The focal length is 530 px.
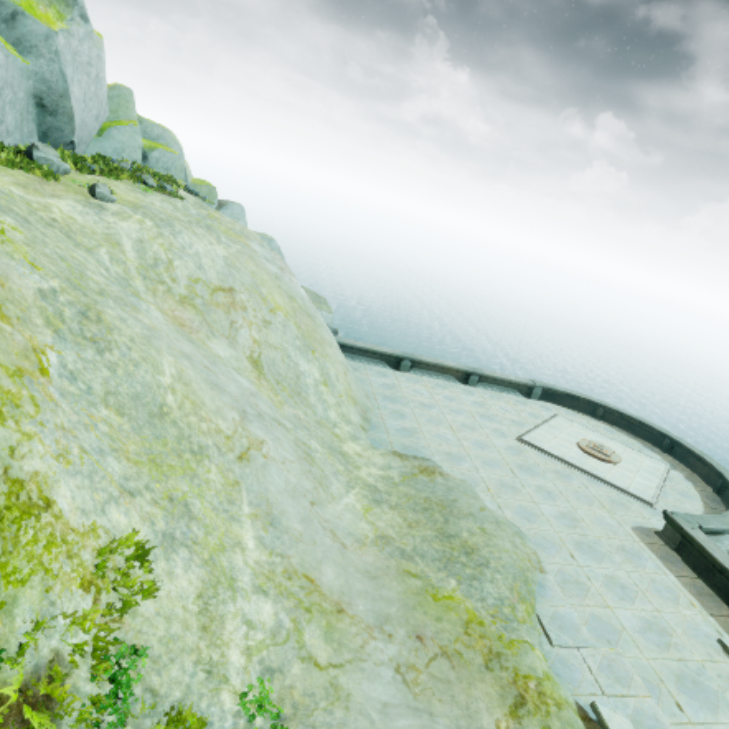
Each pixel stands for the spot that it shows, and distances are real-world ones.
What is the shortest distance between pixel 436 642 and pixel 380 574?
1.79 meters

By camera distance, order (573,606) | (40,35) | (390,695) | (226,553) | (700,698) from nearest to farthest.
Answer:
(390,695) → (226,553) → (700,698) → (573,606) → (40,35)

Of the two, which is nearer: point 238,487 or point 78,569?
point 78,569

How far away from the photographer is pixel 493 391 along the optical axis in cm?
2693

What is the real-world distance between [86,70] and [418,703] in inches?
837

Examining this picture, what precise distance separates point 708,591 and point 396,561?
9733mm

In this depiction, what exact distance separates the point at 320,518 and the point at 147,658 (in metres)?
4.78

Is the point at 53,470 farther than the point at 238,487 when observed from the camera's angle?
No

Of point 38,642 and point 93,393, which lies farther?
point 93,393

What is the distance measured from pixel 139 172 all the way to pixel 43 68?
147 inches

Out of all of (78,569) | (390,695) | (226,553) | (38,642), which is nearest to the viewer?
(38,642)

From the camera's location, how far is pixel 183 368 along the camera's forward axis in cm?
1115

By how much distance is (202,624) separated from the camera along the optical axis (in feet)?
26.0

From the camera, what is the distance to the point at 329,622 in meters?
9.10

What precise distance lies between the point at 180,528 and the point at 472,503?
8.59 meters

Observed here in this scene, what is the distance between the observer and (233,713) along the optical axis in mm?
7332

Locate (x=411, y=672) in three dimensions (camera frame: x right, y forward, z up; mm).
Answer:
(834, 8782, -5086)

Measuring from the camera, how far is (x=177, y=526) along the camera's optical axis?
8.53 metres

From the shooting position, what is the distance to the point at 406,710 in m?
8.10

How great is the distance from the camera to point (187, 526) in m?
8.71

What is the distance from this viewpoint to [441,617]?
10.1m

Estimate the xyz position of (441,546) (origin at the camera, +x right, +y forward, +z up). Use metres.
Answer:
(1.86, 12.26, -4.25)

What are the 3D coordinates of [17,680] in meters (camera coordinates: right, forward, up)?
(-3.57, 6.10, -3.31)
